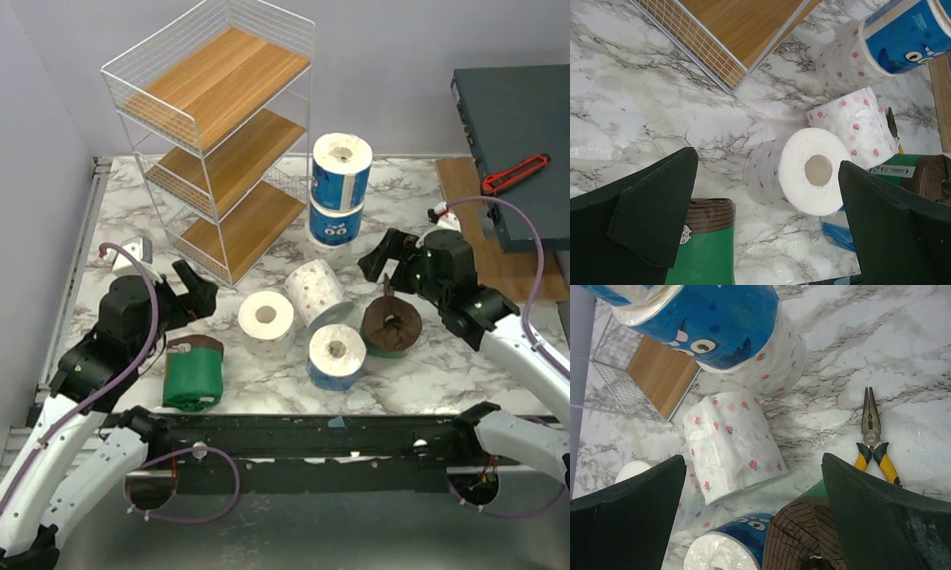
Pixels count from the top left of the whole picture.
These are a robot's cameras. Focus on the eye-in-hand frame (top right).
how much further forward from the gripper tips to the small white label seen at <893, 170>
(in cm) 15.2
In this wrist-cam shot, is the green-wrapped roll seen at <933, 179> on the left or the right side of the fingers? right
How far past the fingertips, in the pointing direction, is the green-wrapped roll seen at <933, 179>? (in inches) 4.5
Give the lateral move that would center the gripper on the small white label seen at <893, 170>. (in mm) 214 right
